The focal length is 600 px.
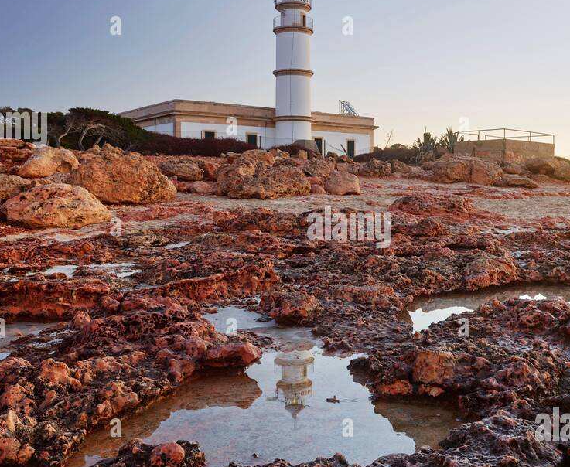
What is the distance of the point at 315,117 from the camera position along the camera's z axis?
41.9 metres

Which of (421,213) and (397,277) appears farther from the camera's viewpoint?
(421,213)

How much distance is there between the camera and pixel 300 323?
533 centimetres

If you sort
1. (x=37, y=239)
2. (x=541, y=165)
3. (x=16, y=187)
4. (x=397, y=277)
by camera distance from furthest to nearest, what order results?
(x=541, y=165) → (x=16, y=187) → (x=37, y=239) → (x=397, y=277)

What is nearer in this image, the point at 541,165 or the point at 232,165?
the point at 232,165

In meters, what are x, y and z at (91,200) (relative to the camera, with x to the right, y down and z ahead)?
(-3.54, -0.59, 11.64)

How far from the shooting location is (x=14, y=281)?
249 inches

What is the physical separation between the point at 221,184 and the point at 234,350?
38.6 ft

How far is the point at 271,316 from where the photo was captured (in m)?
5.54

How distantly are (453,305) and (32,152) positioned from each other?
1369 centimetres

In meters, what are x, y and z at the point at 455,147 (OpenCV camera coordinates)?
(9.59, -4.85, 33.33)

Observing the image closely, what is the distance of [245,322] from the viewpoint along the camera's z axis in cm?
550

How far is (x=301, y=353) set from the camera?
4.57 meters

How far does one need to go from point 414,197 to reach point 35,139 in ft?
58.8

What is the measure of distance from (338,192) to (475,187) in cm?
617

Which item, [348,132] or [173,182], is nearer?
[173,182]

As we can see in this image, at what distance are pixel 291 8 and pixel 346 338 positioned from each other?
124 feet

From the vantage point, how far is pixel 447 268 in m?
7.05

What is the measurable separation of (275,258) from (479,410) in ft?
16.8

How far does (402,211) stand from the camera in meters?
12.9

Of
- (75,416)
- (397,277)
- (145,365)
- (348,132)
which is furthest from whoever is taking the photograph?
(348,132)

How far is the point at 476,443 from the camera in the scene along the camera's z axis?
2.71 metres

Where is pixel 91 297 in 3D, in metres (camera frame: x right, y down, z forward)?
(-1.86, 0.63, 6.08)
